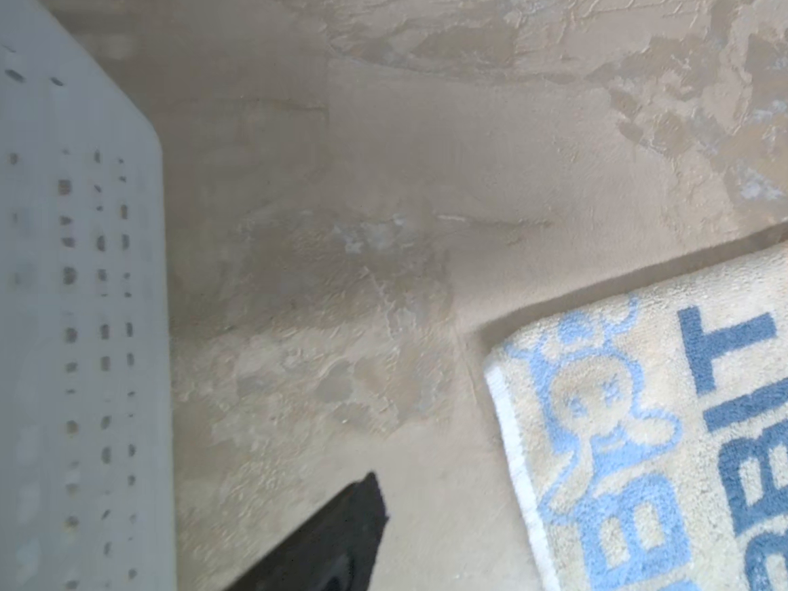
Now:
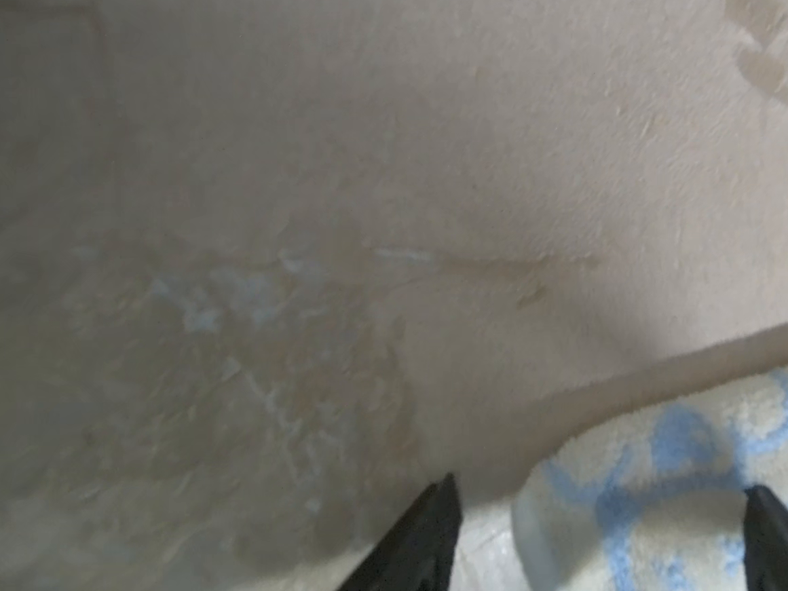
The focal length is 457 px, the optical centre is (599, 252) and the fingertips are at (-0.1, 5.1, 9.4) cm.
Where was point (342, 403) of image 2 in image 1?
[416, 293]
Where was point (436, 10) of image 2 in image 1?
[472, 106]
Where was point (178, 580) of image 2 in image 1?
[325, 388]
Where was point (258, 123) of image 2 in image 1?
[389, 156]
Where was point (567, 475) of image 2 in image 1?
[513, 346]
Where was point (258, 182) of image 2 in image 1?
[386, 182]
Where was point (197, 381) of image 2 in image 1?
[347, 278]
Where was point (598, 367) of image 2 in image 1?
[550, 280]
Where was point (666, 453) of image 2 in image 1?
[566, 333]
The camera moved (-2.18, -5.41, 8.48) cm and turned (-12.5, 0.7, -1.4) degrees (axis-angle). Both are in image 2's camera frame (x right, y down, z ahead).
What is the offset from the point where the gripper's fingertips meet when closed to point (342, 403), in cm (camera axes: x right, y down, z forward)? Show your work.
Match in image 1: (416, 293)
Lens distortion: small
Without the rotation = (416, 293) rotated by (12.5, -0.7, 1.4) degrees = (409, 188)
Parallax in y = 188 − 403 = -215 px
Pixels from centre = 188 − 252 = -64 px
Depth = (focal length × move down − pixels from centre × move ahead) ÷ parallax = (457 × (-5.41) − (-64) × 8.48) ÷ (-215) = (-2472.37 − (-542.72)) ÷ (-215) = -1929.65 ÷ (-215) = 9.0 cm
Right of the camera ≈ -5.0 cm
Down from the camera ≈ 2.8 cm
From the fingertips = (right, down, depth) − fingertips = (-5.0, 2.8, 9.0) − (-0.1, 5.1, 9.4) = (-4.9, -2.3, -0.4) cm
Between the fingers? no
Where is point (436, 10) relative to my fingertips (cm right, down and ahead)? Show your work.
Match in image 1: (472, 106)
Lens distortion: small, but non-square pixels can throw off triangulation
Depth ≈ 8.6 cm
Right of the camera ≈ -3.1 cm
Down from the camera ≈ -4.3 cm
From the fingertips = (right, down, depth) − fingertips = (-3.1, -4.3, 8.6) − (-0.1, 5.1, 9.4) = (-3.0, -9.4, -0.8) cm
Between the fingers? no
